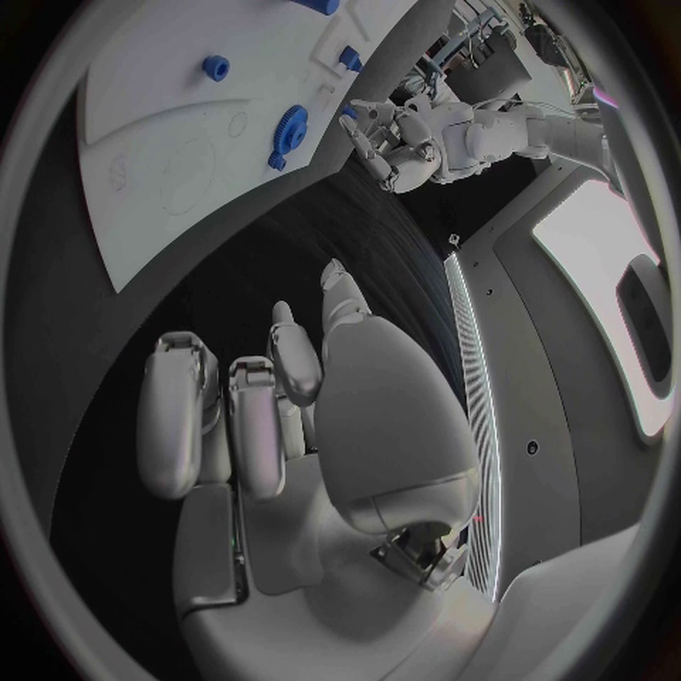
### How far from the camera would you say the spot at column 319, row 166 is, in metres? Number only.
0.46

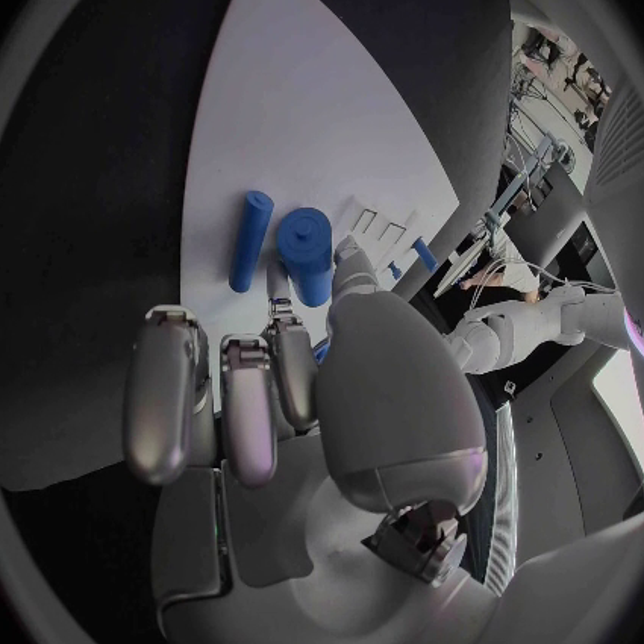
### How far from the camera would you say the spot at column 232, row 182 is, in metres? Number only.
0.08

